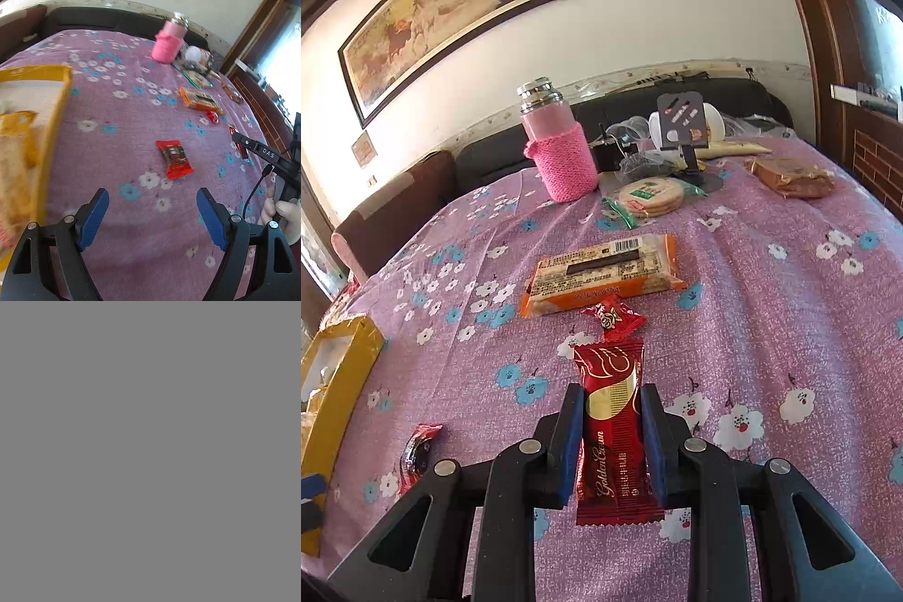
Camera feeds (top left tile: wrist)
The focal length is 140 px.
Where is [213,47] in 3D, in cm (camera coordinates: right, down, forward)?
(77.9, -129.4, 131.0)

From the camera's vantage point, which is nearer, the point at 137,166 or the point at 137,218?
the point at 137,218

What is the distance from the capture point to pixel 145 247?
0.406 feet

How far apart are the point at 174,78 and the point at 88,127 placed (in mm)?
275

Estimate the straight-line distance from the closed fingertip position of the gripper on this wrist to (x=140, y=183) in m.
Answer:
0.038

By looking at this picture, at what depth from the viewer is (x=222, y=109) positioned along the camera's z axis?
351 millimetres

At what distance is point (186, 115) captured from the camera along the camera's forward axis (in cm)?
27.7

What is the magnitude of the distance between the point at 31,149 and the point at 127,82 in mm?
218

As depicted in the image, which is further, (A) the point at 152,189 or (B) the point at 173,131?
(B) the point at 173,131

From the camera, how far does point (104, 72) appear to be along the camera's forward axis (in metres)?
0.263

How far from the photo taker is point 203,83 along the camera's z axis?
0.385 m

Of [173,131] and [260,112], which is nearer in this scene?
[173,131]

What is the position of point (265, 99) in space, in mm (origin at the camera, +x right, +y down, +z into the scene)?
(882, -394, 776)

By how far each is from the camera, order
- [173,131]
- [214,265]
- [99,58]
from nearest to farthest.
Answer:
[214,265] < [173,131] < [99,58]

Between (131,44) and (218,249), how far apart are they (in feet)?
2.053

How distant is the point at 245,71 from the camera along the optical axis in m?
0.942

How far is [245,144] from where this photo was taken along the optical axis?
8.16 inches

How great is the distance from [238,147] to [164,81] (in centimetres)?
22.7

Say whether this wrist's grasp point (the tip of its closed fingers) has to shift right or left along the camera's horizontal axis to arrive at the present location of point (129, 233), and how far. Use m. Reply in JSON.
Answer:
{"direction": "left", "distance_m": 0.023}

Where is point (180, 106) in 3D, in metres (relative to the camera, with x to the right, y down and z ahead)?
(0.063, -0.093, 0.285)

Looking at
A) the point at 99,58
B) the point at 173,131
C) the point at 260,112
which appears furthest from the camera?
the point at 260,112

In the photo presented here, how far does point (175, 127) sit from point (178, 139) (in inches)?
1.03

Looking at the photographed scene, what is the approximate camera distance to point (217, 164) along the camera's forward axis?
0.233 m

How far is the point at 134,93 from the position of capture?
0.255 meters

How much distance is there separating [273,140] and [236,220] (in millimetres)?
1035

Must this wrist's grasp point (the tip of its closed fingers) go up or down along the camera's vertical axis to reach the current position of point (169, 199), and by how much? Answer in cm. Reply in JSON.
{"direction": "down", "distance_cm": 2.4}

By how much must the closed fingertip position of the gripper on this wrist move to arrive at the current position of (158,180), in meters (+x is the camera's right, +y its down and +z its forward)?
(0.008, 0.001, 0.046)
